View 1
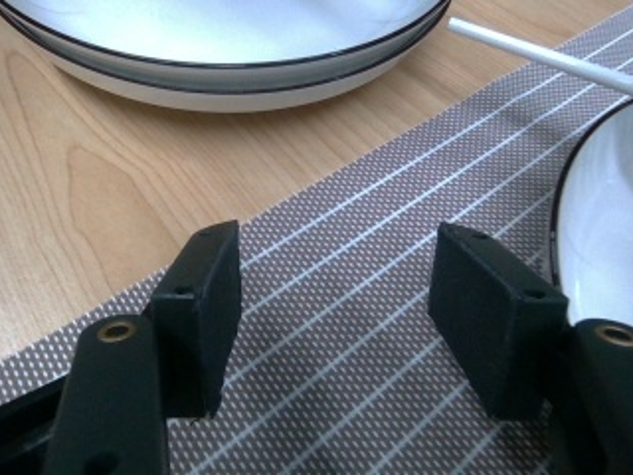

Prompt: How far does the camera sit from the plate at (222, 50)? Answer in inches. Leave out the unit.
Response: 6.5

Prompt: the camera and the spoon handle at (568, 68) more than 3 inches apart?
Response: yes

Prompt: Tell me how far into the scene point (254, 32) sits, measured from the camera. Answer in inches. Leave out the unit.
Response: 6.8

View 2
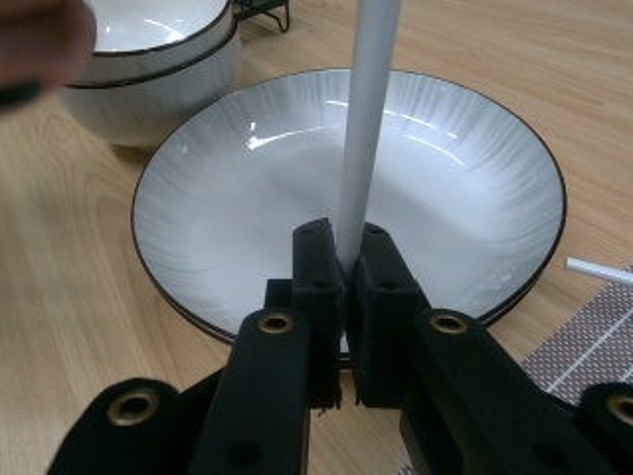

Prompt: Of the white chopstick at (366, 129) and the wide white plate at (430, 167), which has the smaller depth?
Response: white chopstick

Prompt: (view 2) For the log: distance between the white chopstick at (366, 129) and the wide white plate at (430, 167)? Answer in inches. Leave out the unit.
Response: 6.2

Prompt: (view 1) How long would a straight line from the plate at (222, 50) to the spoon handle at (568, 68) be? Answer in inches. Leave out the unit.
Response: 4.8

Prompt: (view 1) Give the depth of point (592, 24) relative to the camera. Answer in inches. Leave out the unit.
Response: 8.7

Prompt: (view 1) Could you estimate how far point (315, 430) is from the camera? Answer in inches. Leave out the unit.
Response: 4.2

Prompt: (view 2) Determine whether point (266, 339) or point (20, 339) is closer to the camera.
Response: point (266, 339)

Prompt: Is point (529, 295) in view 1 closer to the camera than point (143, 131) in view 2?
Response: yes

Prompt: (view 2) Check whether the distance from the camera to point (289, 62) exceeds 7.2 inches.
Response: yes

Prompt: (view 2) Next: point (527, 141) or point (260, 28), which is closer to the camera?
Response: point (527, 141)

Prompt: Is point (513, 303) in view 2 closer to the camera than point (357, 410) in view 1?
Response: no

